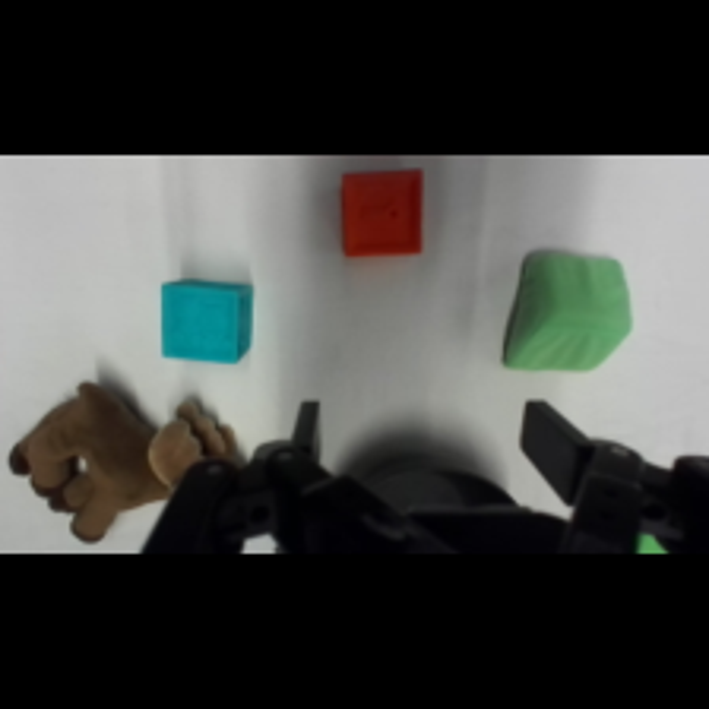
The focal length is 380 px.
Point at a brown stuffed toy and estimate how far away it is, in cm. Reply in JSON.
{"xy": [128, 466], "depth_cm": 31.5}
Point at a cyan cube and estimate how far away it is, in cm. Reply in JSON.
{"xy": [204, 321], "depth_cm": 28.5}
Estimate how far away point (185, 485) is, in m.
0.10
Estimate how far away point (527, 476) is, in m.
0.38
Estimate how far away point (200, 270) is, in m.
0.32
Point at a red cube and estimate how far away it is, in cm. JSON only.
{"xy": [381, 213], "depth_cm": 26.9}
